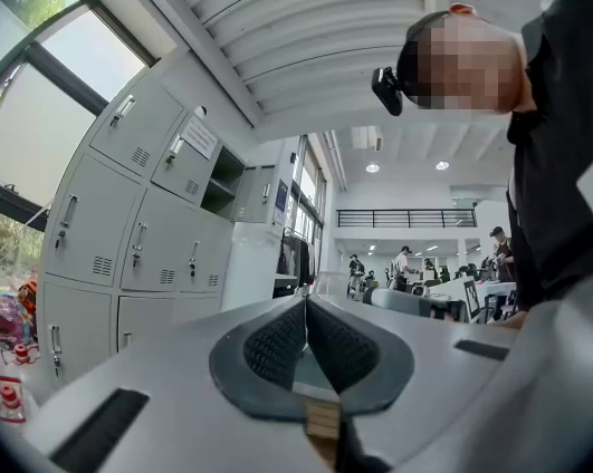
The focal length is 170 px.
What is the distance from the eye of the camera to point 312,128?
5.452ft

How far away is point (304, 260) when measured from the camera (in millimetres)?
2723

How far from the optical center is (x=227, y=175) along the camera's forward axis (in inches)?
48.51

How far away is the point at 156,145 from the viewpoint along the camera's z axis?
578mm

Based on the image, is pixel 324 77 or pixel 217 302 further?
pixel 324 77

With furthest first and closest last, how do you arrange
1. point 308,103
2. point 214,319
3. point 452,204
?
point 452,204 > point 308,103 > point 214,319

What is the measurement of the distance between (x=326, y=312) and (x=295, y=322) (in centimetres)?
2.2

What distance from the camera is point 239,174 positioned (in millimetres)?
1179

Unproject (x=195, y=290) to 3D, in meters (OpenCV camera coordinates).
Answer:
(-0.547, 0.303, 0.842)

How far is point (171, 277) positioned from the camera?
712 mm

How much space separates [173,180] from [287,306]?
882 millimetres

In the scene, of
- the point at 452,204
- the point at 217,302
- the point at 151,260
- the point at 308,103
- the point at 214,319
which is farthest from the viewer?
the point at 452,204

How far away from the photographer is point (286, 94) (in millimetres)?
1503

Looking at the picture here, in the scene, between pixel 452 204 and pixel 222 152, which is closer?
pixel 222 152

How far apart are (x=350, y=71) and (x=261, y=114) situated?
115.8 cm

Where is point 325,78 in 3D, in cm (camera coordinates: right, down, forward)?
(27.6, -158.0, 125.4)

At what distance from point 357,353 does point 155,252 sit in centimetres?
86.8

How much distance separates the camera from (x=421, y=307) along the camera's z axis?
0.156m

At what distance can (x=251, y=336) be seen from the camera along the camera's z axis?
69 millimetres

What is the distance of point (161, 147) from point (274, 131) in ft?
4.979

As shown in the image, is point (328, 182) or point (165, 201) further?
point (328, 182)

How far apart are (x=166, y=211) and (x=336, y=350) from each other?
2.881 ft

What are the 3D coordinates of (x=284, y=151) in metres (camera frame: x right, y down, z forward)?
(-0.223, -1.457, 2.656)
